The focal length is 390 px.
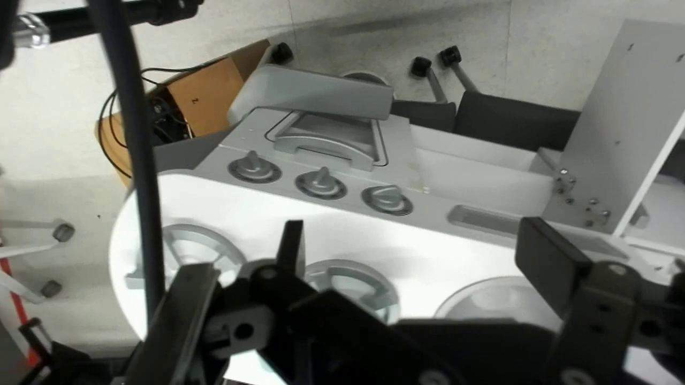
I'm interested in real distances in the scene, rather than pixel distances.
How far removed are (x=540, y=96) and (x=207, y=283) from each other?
1272mm

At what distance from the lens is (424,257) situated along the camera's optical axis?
15.91 inches

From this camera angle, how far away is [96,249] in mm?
1683

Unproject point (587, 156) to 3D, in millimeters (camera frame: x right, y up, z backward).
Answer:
(343, 52, -551)

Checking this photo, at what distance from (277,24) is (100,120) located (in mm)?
564

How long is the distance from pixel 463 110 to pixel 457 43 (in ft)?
1.43

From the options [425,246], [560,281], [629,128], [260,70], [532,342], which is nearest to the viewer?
[532,342]

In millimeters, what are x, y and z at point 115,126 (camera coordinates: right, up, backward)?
(-595, 175, -1029)

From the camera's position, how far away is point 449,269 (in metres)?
0.41

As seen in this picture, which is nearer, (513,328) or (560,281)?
(513,328)

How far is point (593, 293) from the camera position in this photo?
97mm

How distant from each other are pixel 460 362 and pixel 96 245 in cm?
192.4

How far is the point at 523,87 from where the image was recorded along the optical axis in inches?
45.80

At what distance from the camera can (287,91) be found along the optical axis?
1.901ft

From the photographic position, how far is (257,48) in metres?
1.11

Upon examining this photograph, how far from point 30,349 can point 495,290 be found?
2.51 meters

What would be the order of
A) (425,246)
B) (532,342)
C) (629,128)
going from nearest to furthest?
1. (532,342)
2. (425,246)
3. (629,128)

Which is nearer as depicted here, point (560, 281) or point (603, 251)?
point (560, 281)

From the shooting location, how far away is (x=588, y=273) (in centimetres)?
11.7

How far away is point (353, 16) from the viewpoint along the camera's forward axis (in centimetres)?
113.0

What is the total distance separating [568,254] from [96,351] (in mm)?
2435

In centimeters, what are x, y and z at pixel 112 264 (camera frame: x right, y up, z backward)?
(-26.4, -8.1, -45.1)

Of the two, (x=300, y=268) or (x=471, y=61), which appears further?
(x=471, y=61)
